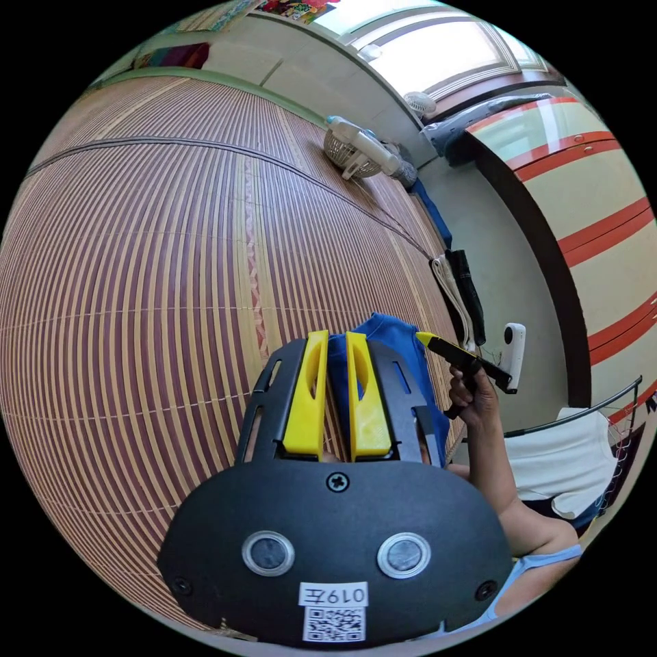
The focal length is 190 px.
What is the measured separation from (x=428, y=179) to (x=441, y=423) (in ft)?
8.912

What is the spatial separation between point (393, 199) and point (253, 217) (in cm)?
120.6

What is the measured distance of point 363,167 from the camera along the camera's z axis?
2.265ft

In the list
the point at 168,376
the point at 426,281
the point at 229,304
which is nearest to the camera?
the point at 168,376

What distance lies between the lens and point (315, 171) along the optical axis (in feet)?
1.716

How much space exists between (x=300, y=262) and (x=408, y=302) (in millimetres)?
442

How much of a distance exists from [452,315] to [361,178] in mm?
938

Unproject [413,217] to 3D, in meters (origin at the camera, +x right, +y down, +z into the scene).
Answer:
(0.620, -0.916, 1.251)

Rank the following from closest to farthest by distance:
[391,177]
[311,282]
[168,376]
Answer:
[168,376]
[311,282]
[391,177]

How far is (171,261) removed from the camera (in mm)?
185

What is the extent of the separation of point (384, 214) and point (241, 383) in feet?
3.194

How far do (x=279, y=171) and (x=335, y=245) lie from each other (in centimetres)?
26.2

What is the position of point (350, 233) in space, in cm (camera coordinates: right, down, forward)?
(4.9, -29.3, 50.7)

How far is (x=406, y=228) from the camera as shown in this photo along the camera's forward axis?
1012mm

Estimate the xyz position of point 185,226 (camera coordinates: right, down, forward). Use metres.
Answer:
(-0.215, -0.160, 0.204)

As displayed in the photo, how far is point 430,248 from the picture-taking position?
4.105 ft

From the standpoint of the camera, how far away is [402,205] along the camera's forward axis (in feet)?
3.807

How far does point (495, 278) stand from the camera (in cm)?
154.2

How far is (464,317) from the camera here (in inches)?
38.48

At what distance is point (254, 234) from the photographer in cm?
28.6

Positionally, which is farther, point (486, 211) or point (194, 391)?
point (486, 211)

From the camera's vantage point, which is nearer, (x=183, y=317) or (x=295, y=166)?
(x=183, y=317)

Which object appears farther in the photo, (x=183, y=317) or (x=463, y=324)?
(x=463, y=324)
